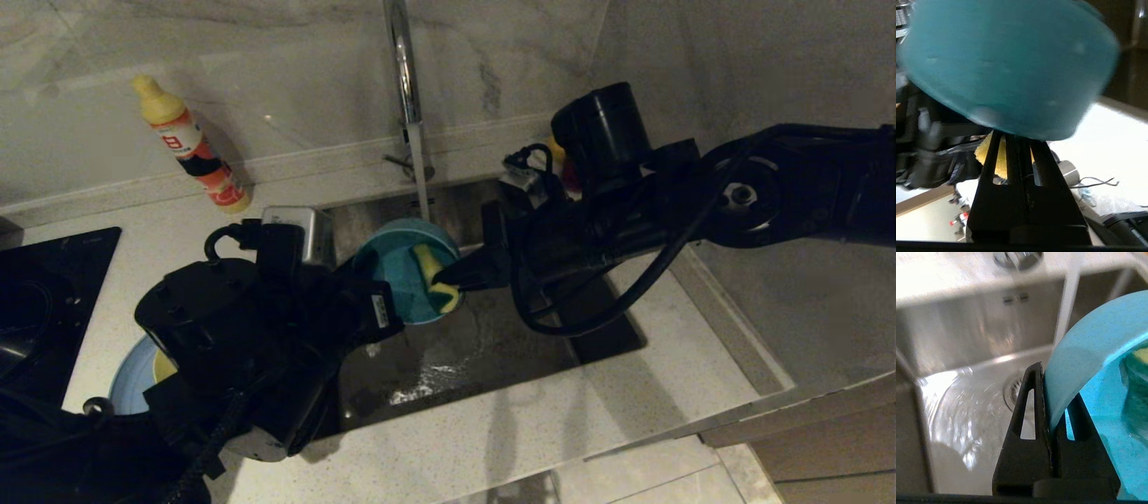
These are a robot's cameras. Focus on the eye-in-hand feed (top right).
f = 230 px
Query: Estimate the distance between the camera and the surface at (934,159).
Result: 19.9 centimeters
Query: Compare the surface at (1056,178) with the surface at (1122,12): which one is closer to the camera?
Result: the surface at (1056,178)
Query: Let me know the depth of the surface at (1122,69).
Result: 38.7 centimeters
Query: Is the surface at (985,181) nearer the camera than the surface at (930,213) is? Answer yes or no.
Result: yes
Query: The surface at (1122,69) is how far from the surface at (939,230)?
Result: 420.5 centimeters
Query: Distance of the surface at (939,230) from the lens?
Result: 376.2 centimeters
Query: What distance is there between the surface at (1122,12) and the surface at (1056,178)?
Result: 41.1 centimeters
